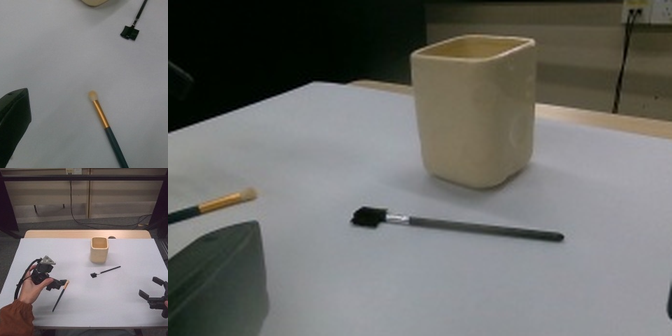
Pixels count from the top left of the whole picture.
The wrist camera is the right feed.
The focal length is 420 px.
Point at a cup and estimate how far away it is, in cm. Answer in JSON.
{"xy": [473, 110], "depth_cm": 31.4}
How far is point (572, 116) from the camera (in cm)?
53.3
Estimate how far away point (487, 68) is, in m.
0.297
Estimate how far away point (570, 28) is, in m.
1.435
